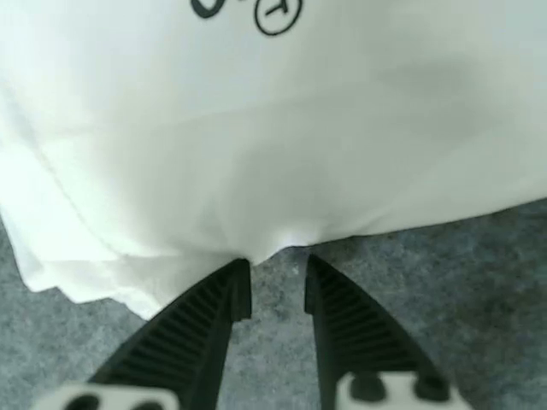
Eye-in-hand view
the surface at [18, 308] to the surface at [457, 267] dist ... 16.1 centimeters
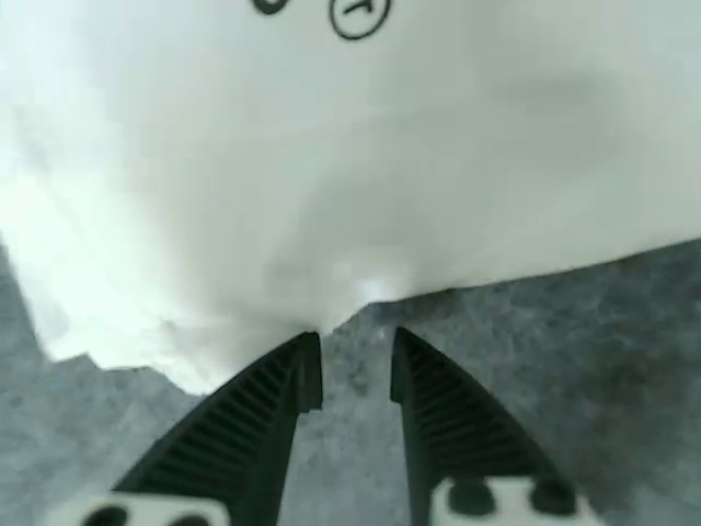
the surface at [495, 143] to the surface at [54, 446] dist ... 16.4 centimeters
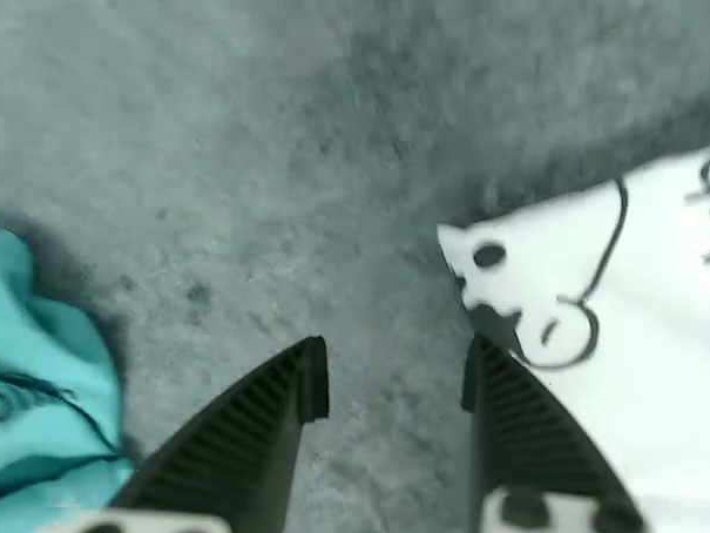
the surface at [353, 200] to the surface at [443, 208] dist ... 2.9 centimeters
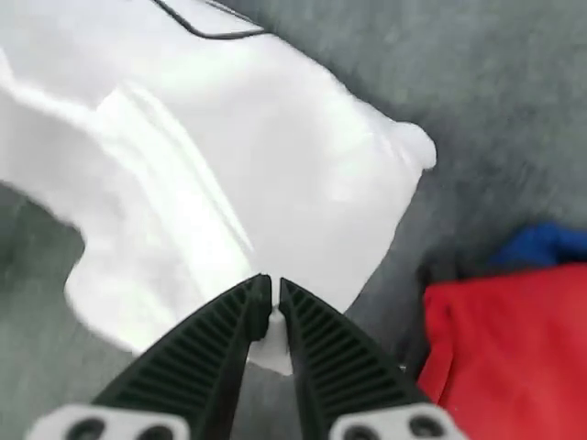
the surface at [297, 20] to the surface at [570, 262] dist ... 22.8 centimeters
